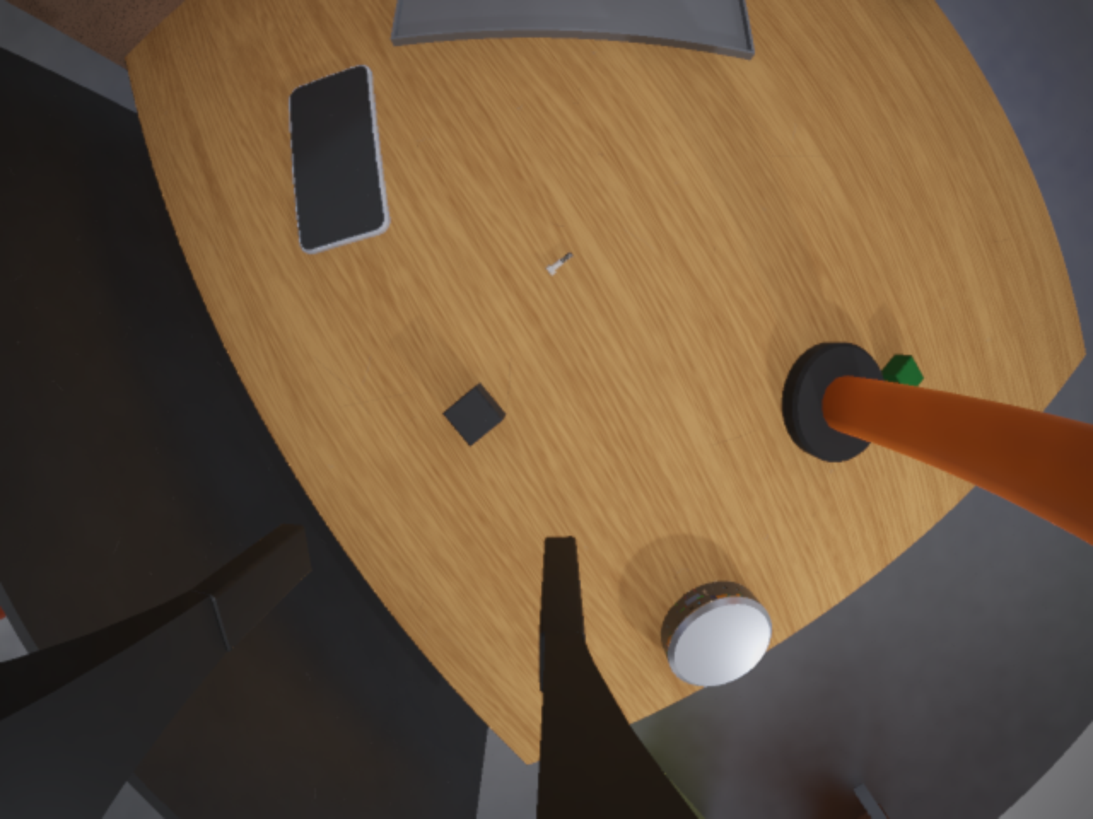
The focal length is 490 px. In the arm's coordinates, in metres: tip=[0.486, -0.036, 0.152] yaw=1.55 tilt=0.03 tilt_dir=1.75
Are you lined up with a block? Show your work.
Block: at (475, 413)
Spot straight below the gripper: (494, 425)
Gap right in the image ≈ -0.009 m
Gap up in the image ≈ 0.013 m
Image right, in the arm's axes = (cos(yaw), sin(yaw)) = (cos(1.55), sin(1.55)) = (0.021, 1.000)
Image up, in the arm's axes = (-sin(yaw), cos(yaw)) = (-1.000, 0.021)
Move = gap right * image right + gap up * image up = -0.009 * (0.021, 1.000) + 0.013 * (-1.000, 0.021) = (-0.013, -0.009) m
Target = tip + move = (0.486, -0.036) + (-0.013, -0.009) = (0.473, -0.045) m
Distance to move = sqrt((-0.013)^2 + (-0.009)^2) = 0.016 m
Lined up (within 0.02 m)? 0.016 < 0.02, so yes
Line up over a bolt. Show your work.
Bolt: at (559, 263)
Spot straight below the gripper: (494, 425)
Gap right in the image ≈ 0.045 m
Gap up in the image ≈ 0.109 m
Image right, in the arm's axes = (cos(yaw), sin(yaw)) = (cos(1.55), sin(1.55)) = (0.021, 1.000)
Image up, in the arm's axes = (-sin(yaw), cos(yaw)) = (-1.000, 0.021)
Move = gap right * image right + gap up * image up = 0.045 * (0.021, 1.000) + 0.109 * (-1.000, 0.021) = (-0.108, 0.047) m
Target = tip + move = (0.486, -0.036) + (-0.108, 0.047) = (0.378, 0.011) m
Distance to move = sqrt((-0.108)^2 + 0.047^2) = 0.118 m
Lined up before the move (within 0.02 m)? 0.118 >= 0.02, so no
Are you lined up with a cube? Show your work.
Cube: at (902, 371)
Spot straight below the gripper: (494, 425)
Gap right in the image ≈ 0.308 m
Gap up in the image ≈ 0.041 m
Image right, in the arm's axes = (cos(yaw), sin(yaw)) = (cos(1.55), sin(1.55)) = (0.021, 1.000)
Image up, in the arm's axes = (-sin(yaw), cos(yaw)) = (-1.000, 0.021)
Move = gap right * image right + gap up * image up = 0.308 * (0.021, 1.000) + 0.041 * (-1.000, 0.021) = (-0.035, 0.309) m
Target = tip + move = (0.486, -0.036) + (-0.035, 0.309) = (0.451, 0.273) m
Distance to move = sqrt((-0.035)^2 + 0.309^2) = 0.311 m
Lined up (within 0.02 m)? 0.311 >= 0.02, so no
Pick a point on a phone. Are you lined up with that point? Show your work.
Phone: at (337, 161)
Spot straight below the gripper: (494, 425)
Gap right in the image ≈ -0.113 m
Gap up in the image ≈ 0.193 m
Image right, in the arm's axes = (cos(yaw), sin(yaw)) = (cos(1.55), sin(1.55)) = (0.021, 1.000)
Image up, in the arm's axes = (-sin(yaw), cos(yaw)) = (-1.000, 0.021)
Move = gap right * image right + gap up * image up = -0.113 * (0.021, 1.000) + 0.193 * (-1.000, 0.021) = (-0.195, -0.109) m
Target = tip + move = (0.486, -0.036) + (-0.195, -0.109) = (0.291, -0.145) m
Distance to move = sqrt((-0.195)^2 + (-0.109)^2) = 0.223 m
Lined up (within 0.02 m)? 0.223 >= 0.02, so no
